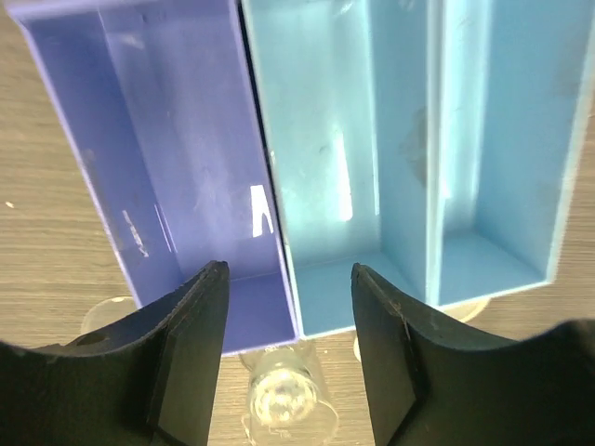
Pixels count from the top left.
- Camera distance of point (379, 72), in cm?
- approx. 20.7 cm
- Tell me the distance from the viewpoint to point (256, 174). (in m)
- approx. 0.229 m
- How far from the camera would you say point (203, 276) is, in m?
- approx. 0.122 m
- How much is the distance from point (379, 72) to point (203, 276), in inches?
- approx. 6.1 in
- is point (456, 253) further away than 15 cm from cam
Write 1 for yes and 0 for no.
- 1
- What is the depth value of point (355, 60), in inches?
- approx. 8.3 in
